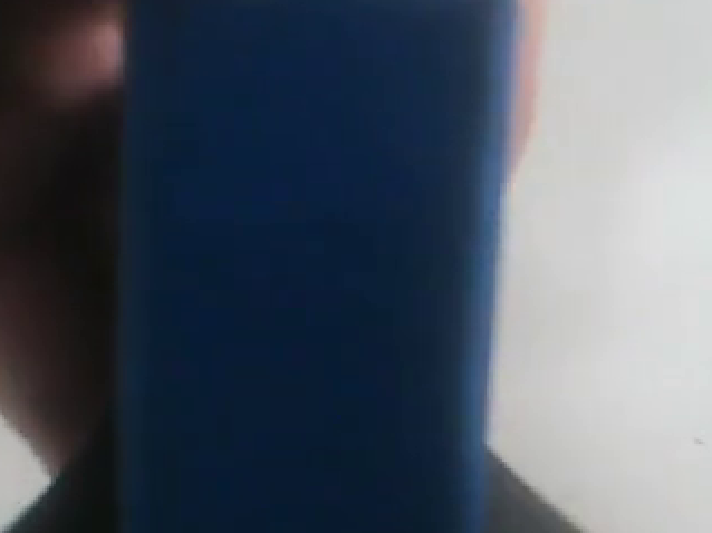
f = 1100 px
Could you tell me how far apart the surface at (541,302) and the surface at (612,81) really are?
Approx. 11 centimetres
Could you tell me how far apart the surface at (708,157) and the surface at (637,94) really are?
Approx. 5 centimetres
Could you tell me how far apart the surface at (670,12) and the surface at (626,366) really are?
Approx. 17 centimetres
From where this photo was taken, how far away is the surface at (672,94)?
Approx. 48 centimetres
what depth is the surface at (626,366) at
Approx. 54 centimetres
